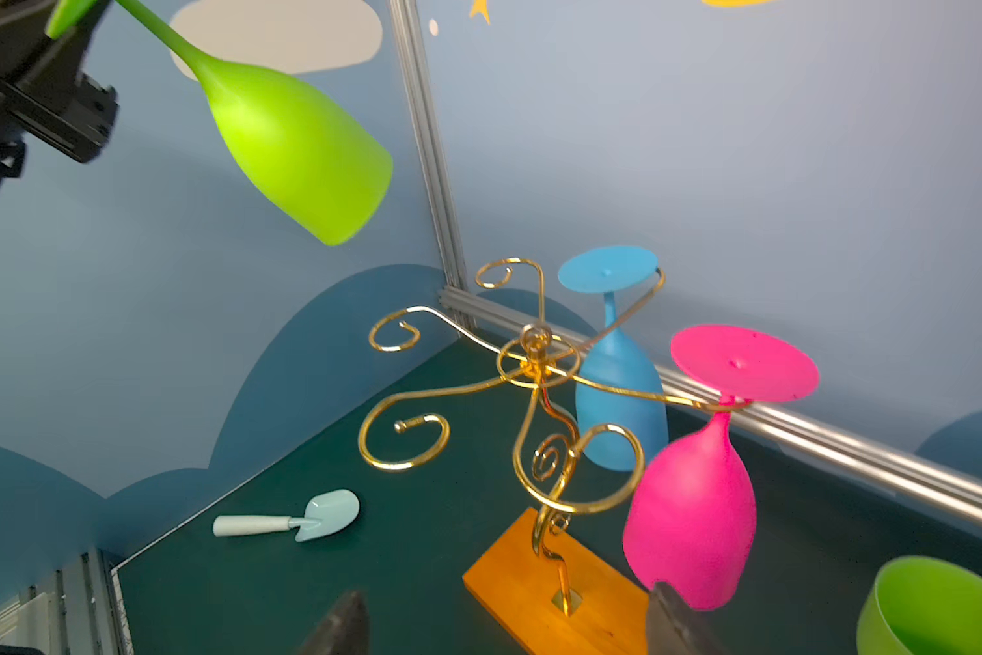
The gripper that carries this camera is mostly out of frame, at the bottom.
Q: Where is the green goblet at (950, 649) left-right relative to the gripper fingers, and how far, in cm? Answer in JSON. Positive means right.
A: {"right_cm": 32.7}
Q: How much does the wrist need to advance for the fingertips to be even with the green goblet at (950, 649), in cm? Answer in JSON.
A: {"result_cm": 12.8}
